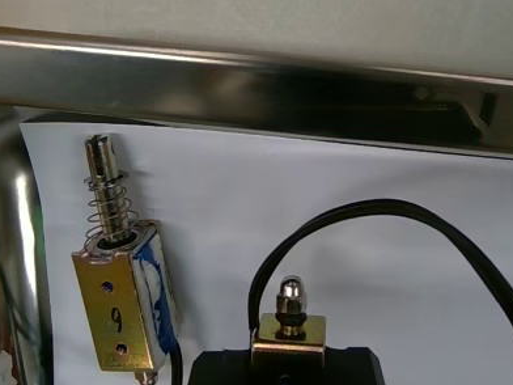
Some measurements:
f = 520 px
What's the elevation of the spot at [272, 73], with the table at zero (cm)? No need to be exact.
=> 3
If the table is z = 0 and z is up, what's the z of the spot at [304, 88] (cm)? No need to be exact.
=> 3
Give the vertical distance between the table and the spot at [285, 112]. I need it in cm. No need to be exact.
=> 3
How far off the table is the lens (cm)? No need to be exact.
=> 11
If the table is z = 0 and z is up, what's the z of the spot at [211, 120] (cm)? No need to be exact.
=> 3
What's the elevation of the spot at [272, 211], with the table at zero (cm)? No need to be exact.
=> 0
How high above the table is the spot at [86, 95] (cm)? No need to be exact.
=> 3
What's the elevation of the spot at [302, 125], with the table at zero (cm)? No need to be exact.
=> 3
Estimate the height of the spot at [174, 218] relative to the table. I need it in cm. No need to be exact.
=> 0
